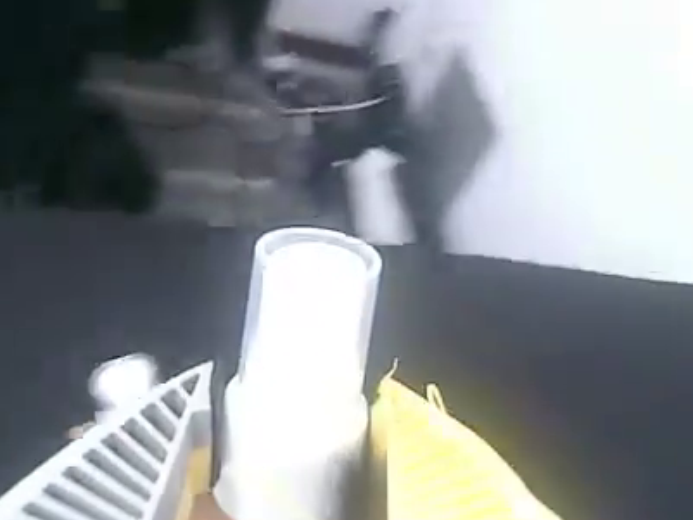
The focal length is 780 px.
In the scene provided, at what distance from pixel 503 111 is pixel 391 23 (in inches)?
22.21

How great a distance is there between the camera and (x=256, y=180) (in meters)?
1.60

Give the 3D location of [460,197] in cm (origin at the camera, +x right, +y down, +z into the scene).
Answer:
(20.7, -11.4, 144.6)

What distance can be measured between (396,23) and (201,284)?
1.34 m

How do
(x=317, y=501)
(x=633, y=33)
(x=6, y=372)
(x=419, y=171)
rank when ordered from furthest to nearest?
(x=419, y=171) > (x=633, y=33) > (x=6, y=372) > (x=317, y=501)

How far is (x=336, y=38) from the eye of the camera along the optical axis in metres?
1.89

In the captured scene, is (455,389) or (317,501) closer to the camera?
(317,501)

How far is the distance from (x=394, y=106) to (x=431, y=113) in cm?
20.3

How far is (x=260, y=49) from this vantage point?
74.69 inches

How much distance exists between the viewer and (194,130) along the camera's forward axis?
5.394ft

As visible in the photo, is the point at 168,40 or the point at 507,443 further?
the point at 168,40

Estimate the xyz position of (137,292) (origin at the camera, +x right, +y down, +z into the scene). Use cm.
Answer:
(-13.9, 2.2, 51.7)

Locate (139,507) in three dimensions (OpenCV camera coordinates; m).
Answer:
(-0.024, 0.029, 0.091)

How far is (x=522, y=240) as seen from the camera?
4.094ft

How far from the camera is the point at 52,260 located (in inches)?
20.18

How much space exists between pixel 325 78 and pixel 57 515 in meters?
1.87

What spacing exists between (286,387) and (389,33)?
1.75 meters

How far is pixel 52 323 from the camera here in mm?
482

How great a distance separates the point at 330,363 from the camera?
11.7 centimetres

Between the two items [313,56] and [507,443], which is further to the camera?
[313,56]

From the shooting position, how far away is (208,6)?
1736 millimetres

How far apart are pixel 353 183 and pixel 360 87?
17.67 inches

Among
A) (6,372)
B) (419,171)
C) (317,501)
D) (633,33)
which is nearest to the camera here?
(317,501)
